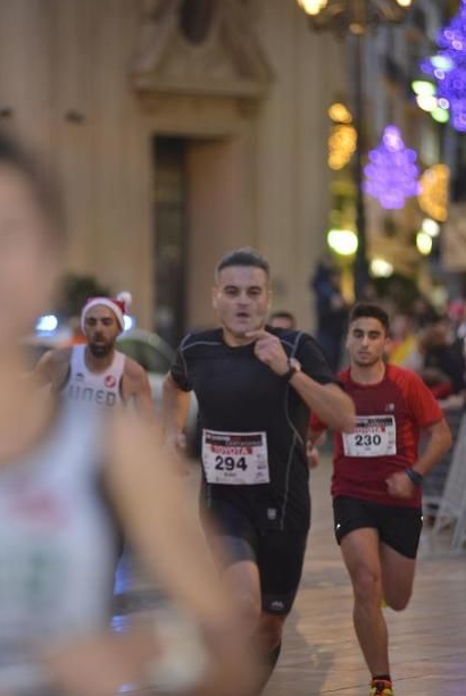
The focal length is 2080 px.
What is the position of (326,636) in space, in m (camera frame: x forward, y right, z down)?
(11.39, 0.51, 1.58)

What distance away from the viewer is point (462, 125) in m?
15.6

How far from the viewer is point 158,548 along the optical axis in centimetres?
267

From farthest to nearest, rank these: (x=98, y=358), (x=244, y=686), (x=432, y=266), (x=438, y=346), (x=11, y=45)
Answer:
1. (x=432, y=266)
2. (x=11, y=45)
3. (x=438, y=346)
4. (x=98, y=358)
5. (x=244, y=686)

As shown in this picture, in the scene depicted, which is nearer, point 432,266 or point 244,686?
point 244,686

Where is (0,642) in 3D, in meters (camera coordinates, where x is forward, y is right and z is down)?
(2.64, -0.29, 0.37)

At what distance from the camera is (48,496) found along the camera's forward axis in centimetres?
268

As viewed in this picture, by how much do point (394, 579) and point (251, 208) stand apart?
96.9 ft

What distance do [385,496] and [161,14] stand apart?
1123 inches

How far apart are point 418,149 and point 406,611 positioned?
48732 mm

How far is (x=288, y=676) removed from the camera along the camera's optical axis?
10084 mm

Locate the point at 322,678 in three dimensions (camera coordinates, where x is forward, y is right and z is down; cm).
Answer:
(994, 43, 158)

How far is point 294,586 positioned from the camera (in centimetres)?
812

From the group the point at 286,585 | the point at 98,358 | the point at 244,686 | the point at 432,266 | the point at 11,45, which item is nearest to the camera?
the point at 244,686

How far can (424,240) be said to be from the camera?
59277 mm

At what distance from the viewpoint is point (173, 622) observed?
2.67 m

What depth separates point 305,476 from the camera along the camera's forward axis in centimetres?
824

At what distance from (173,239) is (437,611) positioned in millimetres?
26902

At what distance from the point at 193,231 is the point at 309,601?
26.6m

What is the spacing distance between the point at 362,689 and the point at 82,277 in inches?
1008

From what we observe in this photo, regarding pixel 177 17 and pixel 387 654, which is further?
pixel 177 17

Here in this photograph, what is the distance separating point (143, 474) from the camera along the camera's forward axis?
2.69 meters

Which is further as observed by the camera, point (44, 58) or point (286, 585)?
point (44, 58)
